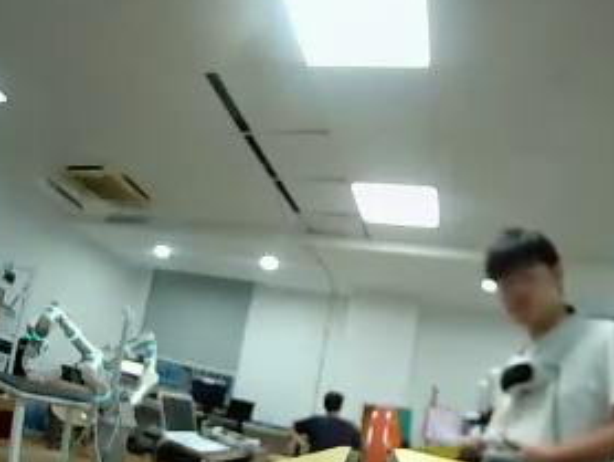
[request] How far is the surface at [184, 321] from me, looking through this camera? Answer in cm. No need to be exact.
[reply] 541 cm
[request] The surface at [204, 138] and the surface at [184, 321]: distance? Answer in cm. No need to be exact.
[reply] 296 cm
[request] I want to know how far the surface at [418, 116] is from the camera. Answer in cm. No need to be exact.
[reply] 247 cm
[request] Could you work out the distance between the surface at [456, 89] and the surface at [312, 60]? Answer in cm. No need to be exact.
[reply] 73 cm
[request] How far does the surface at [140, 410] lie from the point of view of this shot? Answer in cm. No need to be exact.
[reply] 343 cm
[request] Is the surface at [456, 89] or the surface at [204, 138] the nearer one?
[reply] the surface at [456, 89]
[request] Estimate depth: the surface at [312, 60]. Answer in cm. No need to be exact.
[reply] 214 cm
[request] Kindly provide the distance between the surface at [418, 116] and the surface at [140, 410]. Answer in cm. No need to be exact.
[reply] 301 cm
